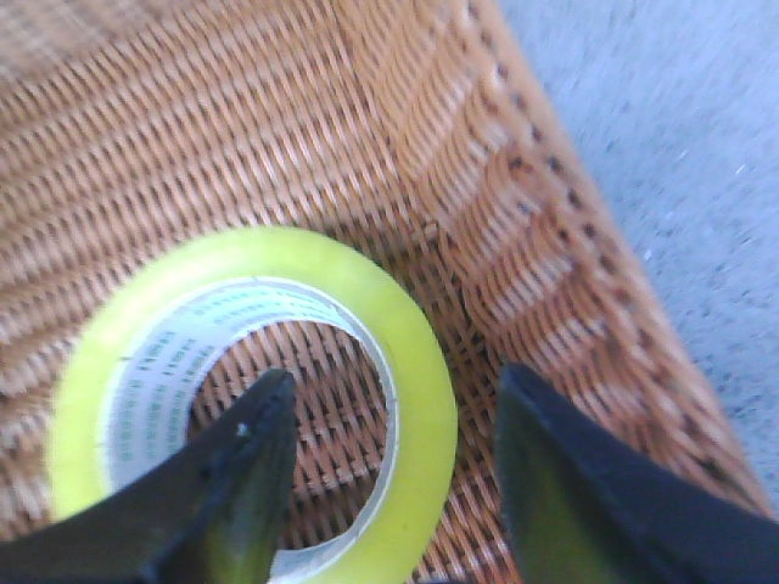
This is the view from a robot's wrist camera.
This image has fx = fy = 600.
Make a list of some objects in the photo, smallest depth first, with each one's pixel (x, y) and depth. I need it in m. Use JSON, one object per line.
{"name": "yellow tape roll", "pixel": [124, 396], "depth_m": 0.168}
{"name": "brown woven basket", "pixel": [416, 136], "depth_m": 0.217}

